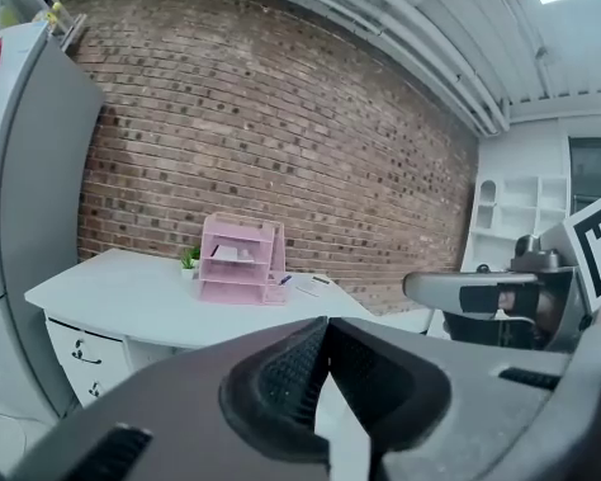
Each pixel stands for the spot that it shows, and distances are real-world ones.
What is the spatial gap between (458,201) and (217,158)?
2.272 metres

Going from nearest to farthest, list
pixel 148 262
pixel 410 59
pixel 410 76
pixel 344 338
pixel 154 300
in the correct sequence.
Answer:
pixel 344 338 < pixel 154 300 < pixel 148 262 < pixel 410 59 < pixel 410 76

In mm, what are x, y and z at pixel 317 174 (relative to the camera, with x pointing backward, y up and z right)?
(-1077, 388, 97)

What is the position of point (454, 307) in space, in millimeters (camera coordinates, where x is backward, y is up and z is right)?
(-106, -50, 105)

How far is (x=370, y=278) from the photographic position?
1.373 m

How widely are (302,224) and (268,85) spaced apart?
2.689 feet

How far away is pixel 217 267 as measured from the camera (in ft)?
2.235

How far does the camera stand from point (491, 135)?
1.454 m

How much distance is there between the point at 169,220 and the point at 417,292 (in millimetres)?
1064

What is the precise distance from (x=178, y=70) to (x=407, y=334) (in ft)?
4.314

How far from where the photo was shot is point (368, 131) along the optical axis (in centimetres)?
112.9

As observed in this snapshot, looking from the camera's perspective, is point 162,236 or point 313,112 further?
point 313,112

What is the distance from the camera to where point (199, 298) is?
2.056 ft

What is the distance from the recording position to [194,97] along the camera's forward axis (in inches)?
30.41

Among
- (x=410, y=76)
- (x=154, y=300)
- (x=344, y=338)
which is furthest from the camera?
(x=410, y=76)

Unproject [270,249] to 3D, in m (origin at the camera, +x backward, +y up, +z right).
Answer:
(-0.666, -0.031, -0.104)

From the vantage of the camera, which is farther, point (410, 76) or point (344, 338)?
point (410, 76)

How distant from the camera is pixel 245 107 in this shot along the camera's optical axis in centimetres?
86.7

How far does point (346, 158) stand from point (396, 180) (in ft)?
1.547

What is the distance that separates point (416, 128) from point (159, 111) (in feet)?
5.912

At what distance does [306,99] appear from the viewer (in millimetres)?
956

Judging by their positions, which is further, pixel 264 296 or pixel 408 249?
pixel 408 249

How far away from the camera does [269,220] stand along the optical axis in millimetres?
1043
